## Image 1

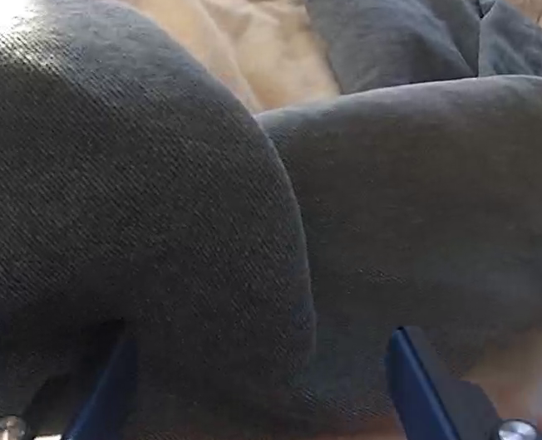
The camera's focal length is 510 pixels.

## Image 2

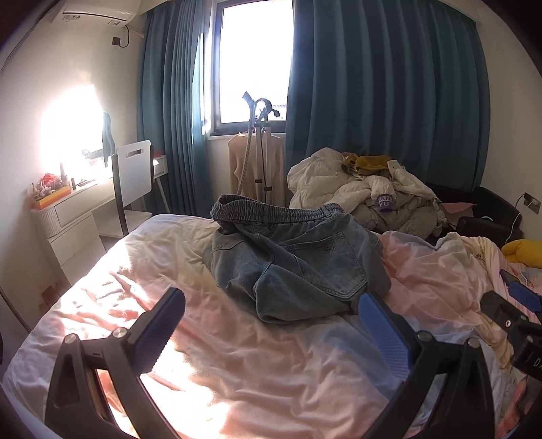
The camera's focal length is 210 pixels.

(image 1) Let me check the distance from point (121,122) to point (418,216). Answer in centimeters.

About 10.9 cm.

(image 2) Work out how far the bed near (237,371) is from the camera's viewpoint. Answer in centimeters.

About 24.3 cm.

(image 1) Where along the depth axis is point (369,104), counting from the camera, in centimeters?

About 16.1 cm.

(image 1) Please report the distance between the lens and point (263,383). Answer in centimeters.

About 12.6 cm.

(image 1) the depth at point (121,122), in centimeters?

About 9.3 cm.

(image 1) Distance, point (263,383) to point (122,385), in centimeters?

About 4.1 cm.

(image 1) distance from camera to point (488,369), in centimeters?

About 18.8 cm.

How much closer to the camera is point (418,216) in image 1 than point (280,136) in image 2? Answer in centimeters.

122.0 cm.

